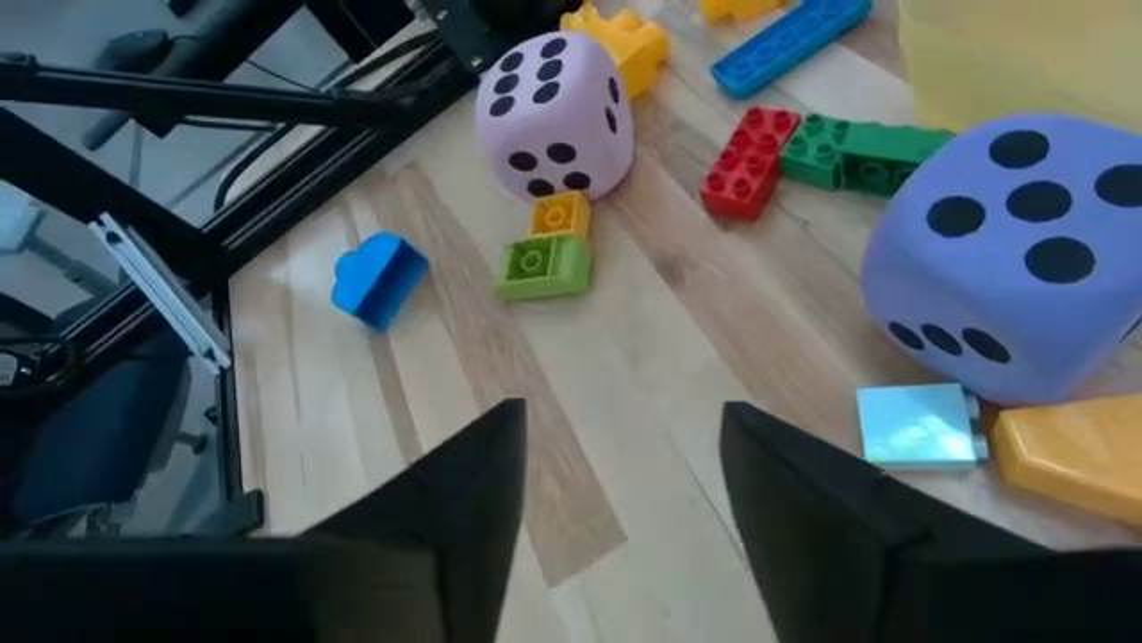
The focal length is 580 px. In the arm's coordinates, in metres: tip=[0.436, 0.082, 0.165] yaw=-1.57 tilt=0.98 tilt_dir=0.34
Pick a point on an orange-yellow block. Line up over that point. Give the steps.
Orange-yellow block: pixel (1075, 449)
Spot straight below the gripper: (778, 563)
Error right in the picture: about 0.106 m
Error up in the picture: about 0.026 m
Picture right, in the arm's axes = (cos(yaw), sin(yaw)) = (cos(-1.57), sin(-1.57)) = (0.001, -1.000)
Picture up, in the arm's axes = (-sin(yaw), cos(yaw)) = (1.000, 0.001)
Move = error right * picture right + error up * picture up = 0.106 * (0.001, -1.000) + 0.026 * (1.000, 0.001) = (0.026, -0.106) m
Goal = tip + move = (0.436, 0.082) + (0.026, -0.106) = (0.462, -0.024) m
Length of the move = sqrt(0.026^2 + (-0.106)^2) = 0.109 m
Lined up to begin with (within 0.02 m)? 0.109 >= 0.02, so no
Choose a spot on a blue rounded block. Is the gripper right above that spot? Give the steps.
Blue rounded block: pixel (377, 281)
Spot straight below the gripper: (778, 563)
Error right in the picture: about -0.230 m
Error up in the picture: about 0.190 m
Picture right, in the arm's axes = (cos(yaw), sin(yaw)) = (cos(-1.57), sin(-1.57)) = (0.001, -1.000)
Picture up, in the arm's axes = (-sin(yaw), cos(yaw)) = (1.000, 0.001)
Move = error right * picture right + error up * picture up = -0.230 * (0.001, -1.000) + 0.190 * (1.000, 0.001) = (0.190, 0.230) m
Goal = tip + move = (0.436, 0.082) + (0.190, 0.230) = (0.626, 0.312) m
Length of the move = sqrt(0.190^2 + 0.230^2) = 0.298 m
Lined up (within 0.02 m)? 0.298 >= 0.02, so no
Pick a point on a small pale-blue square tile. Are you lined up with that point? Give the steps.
Small pale-blue square tile: pixel (919, 425)
Spot straight below the gripper: (778, 563)
Error right in the picture: about 0.065 m
Error up in the picture: about 0.046 m
Picture right, in the arm's axes = (cos(yaw), sin(yaw)) = (cos(-1.57), sin(-1.57)) = (0.001, -1.000)
Picture up, in the arm's axes = (-sin(yaw), cos(yaw)) = (1.000, 0.001)
Move = error right * picture right + error up * picture up = 0.065 * (0.001, -1.000) + 0.046 * (1.000, 0.001) = (0.046, -0.065) m
Goal = tip + move = (0.436, 0.082) + (0.046, -0.065) = (0.482, 0.017) m
Length of the move = sqrt(0.046^2 + (-0.065)^2) = 0.080 m
Lined up (within 0.02 m)? 0.080 >= 0.02, so no
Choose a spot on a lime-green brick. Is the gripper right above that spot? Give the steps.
Lime-green brick: pixel (548, 267)
Spot straight below the gripper: (778, 563)
Error right in the picture: about -0.100 m
Error up in the picture: about 0.167 m
Picture right, in the arm's axes = (cos(yaw), sin(yaw)) = (cos(-1.57), sin(-1.57)) = (0.001, -1.000)
Picture up, in the arm's axes = (-sin(yaw), cos(yaw)) = (1.000, 0.001)
Move = error right * picture right + error up * picture up = -0.100 * (0.001, -1.000) + 0.167 * (1.000, 0.001) = (0.167, 0.100) m
Goal = tip + move = (0.436, 0.082) + (0.167, 0.100) = (0.603, 0.182) m
Length of the move = sqrt(0.167^2 + 0.100^2) = 0.195 m
Lined up (within 0.02 m)? 0.195 >= 0.02, so no
